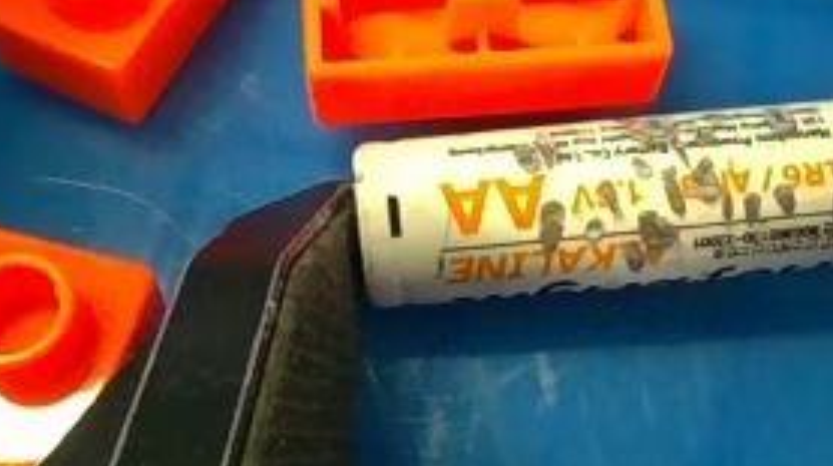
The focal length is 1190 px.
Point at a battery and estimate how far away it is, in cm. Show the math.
Position in the image: (798, 184)
Opposite edges: (642, 119), (657, 281)
Size in the image = sqrt((657 - 642)^2 + (281 - 119)^2) = 163 px
Real size: about 1.5 cm
Distance = focal length * real size / size in the image = 1190 * 1.5 / 163 = 11.0 cm
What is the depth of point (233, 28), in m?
0.131
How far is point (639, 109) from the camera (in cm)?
12.4
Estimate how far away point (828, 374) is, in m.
0.112
